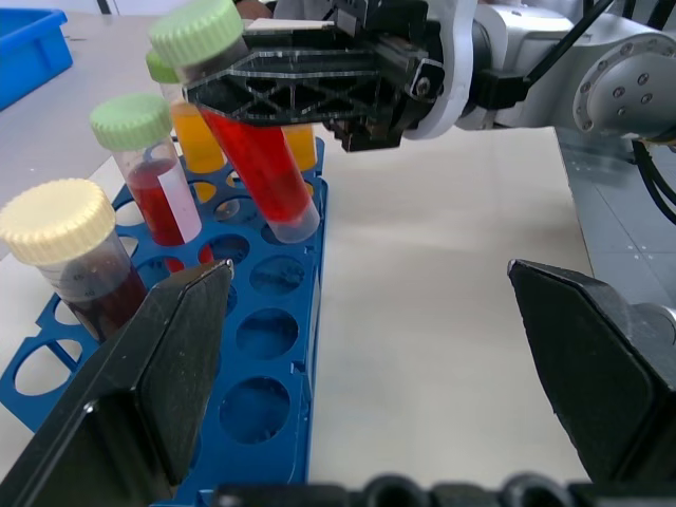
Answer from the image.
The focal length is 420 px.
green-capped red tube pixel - (148, 169)
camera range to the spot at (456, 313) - 24.1 cm
